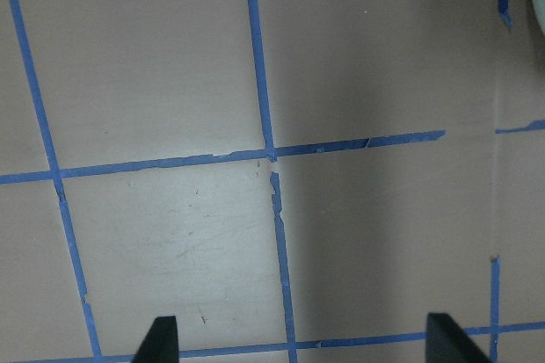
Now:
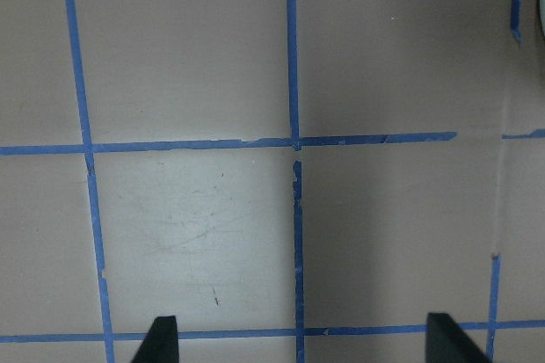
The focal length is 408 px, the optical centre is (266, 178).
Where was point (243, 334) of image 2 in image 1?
[234, 351]
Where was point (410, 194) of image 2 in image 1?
[397, 199]
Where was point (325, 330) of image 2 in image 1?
[318, 342]
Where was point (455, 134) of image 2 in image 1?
[443, 132]
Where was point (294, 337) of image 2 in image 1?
[286, 352]
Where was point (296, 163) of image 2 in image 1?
[273, 174]
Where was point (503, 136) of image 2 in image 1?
[496, 131]
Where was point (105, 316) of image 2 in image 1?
[92, 340]
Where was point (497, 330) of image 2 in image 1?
[500, 334]
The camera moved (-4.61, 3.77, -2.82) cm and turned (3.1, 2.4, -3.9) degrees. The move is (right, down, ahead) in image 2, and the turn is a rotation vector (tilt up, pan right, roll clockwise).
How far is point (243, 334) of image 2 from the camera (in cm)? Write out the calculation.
In image 1: (234, 351)
Lens distortion: small
With the camera's turn undone = (234, 351) rotated by (-3.1, -2.4, 3.9) degrees = (203, 375)
Shift in y = 375 − 334 = 41 px
Pixels from centre = 375 − 178 = 197 px
Depth = (focal length × move down − pixels from centre × move ahead) / shift = (408 × 3.77 − 197 × (-2.82)) / 41 = (1538.16 − (-555.54)) / 41 = 2093.7 / 41 = 51.1 cm
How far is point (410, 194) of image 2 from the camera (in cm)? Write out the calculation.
In image 1: (397, 199)
Lens distortion: small
With the camera's turn undone = (397, 199) rotated by (-3.1, -2.4, 3.9) degrees = (377, 229)
Shift in y = 229 − 194 = 35 px
Pixels from centre = 229 − 178 = 51 px
Depth = (focal length × move down − pixels from centre × move ahead) / shift = (408 × 3.77 − 51 × (-2.82)) / 35 = (1538.16 − (-143.82)) / 35 = 1681.98 / 35 = 48.1 cm
